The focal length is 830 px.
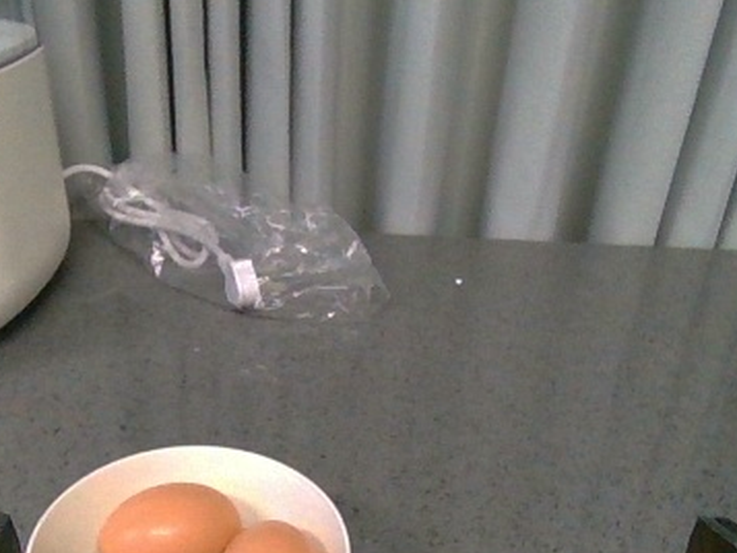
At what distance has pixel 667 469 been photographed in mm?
440

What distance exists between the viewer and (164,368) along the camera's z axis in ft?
1.625

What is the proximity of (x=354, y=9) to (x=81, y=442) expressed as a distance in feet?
1.318

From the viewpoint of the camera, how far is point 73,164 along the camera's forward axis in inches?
27.09

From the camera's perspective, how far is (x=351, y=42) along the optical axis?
0.668 metres

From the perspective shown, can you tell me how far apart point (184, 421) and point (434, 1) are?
14.79 inches

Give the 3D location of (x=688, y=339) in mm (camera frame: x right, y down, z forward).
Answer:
(214, 44, 580)

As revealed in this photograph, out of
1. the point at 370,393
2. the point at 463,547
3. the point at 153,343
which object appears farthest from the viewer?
the point at 153,343

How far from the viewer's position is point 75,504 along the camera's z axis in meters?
0.311

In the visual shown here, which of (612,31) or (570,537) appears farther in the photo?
(612,31)

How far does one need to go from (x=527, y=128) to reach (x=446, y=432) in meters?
0.328

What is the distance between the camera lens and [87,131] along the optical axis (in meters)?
0.679

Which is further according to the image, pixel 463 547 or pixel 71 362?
pixel 71 362

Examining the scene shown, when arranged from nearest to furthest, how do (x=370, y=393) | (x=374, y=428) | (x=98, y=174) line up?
(x=374, y=428) < (x=370, y=393) < (x=98, y=174)

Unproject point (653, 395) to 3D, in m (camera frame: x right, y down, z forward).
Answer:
(0.169, 0.072, 0.508)

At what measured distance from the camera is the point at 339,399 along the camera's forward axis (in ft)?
1.570

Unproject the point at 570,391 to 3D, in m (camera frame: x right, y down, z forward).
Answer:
(0.120, 0.070, 0.506)

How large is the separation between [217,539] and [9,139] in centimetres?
27.8

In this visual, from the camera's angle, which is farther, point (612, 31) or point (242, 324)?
point (612, 31)

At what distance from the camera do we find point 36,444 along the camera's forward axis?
41.4 centimetres

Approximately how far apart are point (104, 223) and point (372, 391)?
331 mm

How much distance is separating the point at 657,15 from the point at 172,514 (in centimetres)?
54.2

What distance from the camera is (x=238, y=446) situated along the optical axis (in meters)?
0.428
